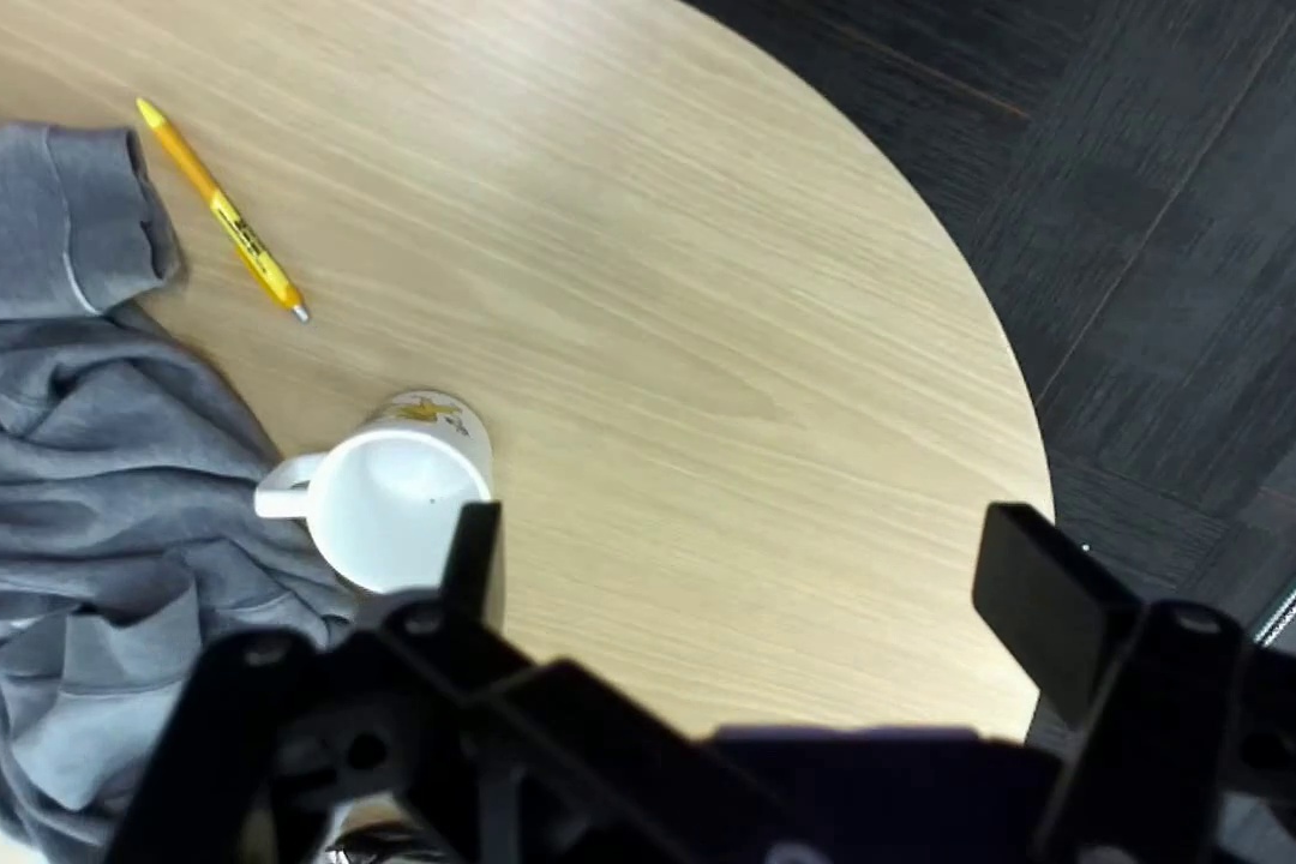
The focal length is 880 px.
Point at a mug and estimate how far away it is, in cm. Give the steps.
Pixel: (376, 493)
Endpoints: (328, 563), (452, 396)
Size in pixels = √((452 - 328)² + (563 - 396)²) = 208 px
Physical size ≈ 11.3 cm
Distance from the camera = focal length × physical size / size in pixels = 880 × 11.3 / 208 = 47.8 cm
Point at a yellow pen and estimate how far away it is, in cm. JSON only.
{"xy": [258, 259], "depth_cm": 48.2}
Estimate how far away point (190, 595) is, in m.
0.476
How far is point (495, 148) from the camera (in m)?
0.469
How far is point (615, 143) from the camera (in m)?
0.467
